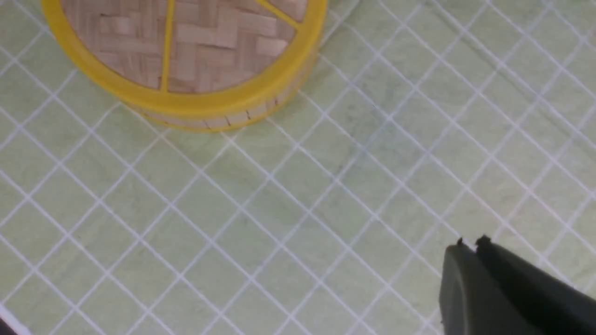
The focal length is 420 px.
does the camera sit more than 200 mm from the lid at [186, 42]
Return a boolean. true
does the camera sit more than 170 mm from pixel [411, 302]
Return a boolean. true
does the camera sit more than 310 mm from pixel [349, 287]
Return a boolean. true
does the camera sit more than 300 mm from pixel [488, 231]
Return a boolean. true
